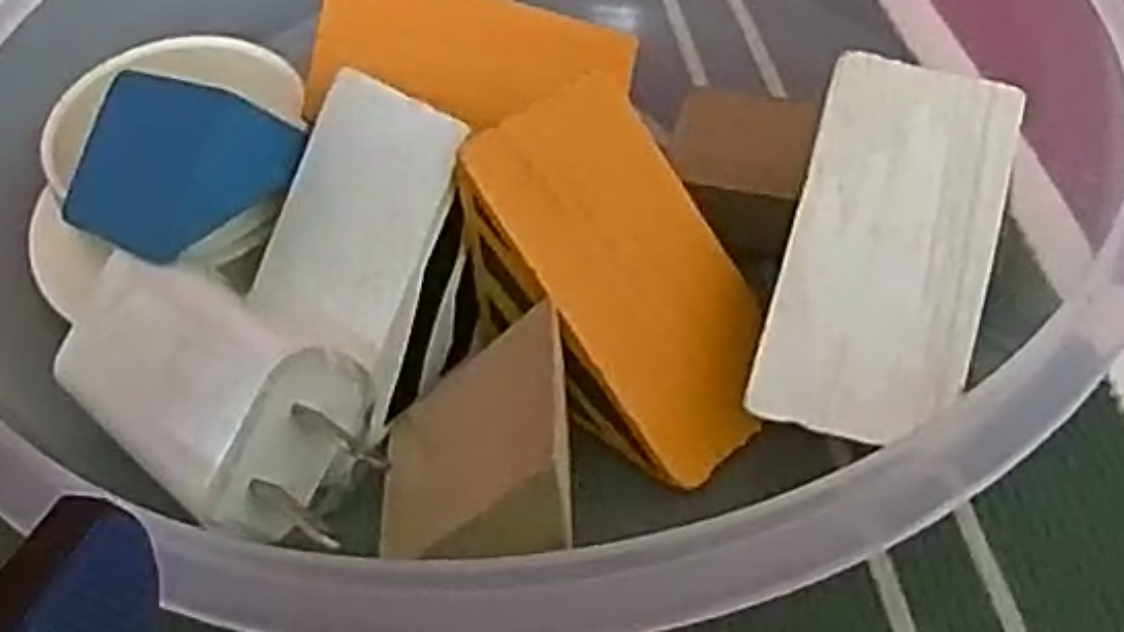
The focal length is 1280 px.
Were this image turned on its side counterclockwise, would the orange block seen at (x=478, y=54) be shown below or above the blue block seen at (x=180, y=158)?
above

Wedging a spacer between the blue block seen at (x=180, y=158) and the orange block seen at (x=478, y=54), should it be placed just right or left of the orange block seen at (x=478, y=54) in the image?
left

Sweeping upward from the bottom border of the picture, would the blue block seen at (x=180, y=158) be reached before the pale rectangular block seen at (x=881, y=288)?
no

